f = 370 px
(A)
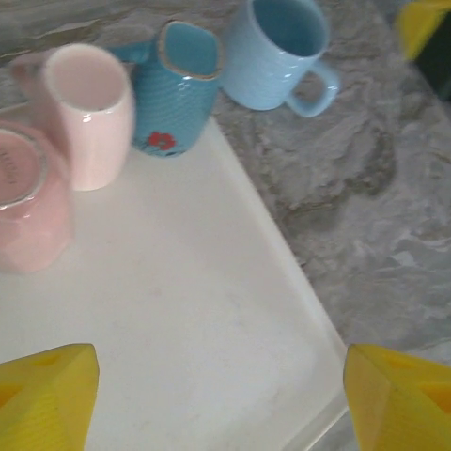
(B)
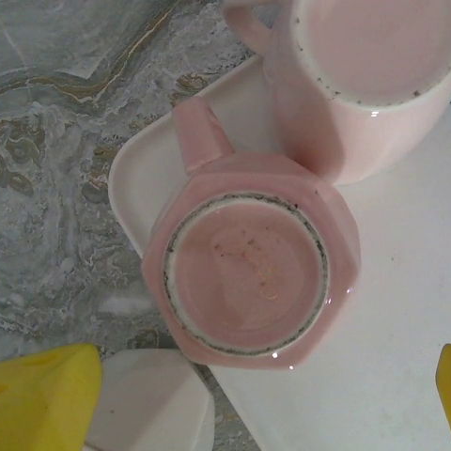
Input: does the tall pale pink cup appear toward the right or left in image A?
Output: left
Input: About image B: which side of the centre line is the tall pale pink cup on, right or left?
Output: right
